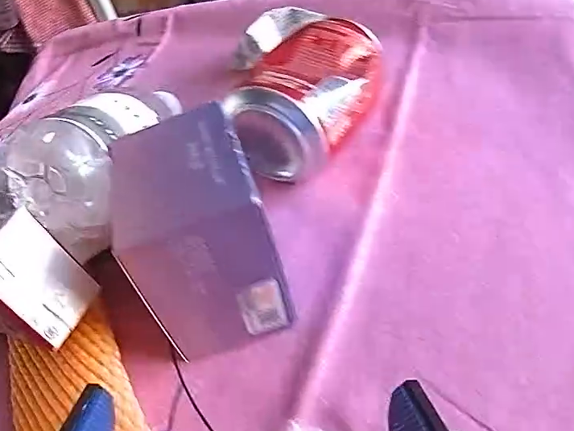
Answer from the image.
From one end to the other, the purple cream box is roughly 10.3 cm.
The physical width of the purple cream box comes out to 5.4 cm.
Comparing the purple cream box with the red cola can, the object at greater depth is the red cola can.
The real-world distance between the cloth located at (471, 246) and the purple cream box located at (193, 243) is approximately 13.8 cm.
The camera sees the cloth located at (471, 246) at a depth of 22.4 cm.
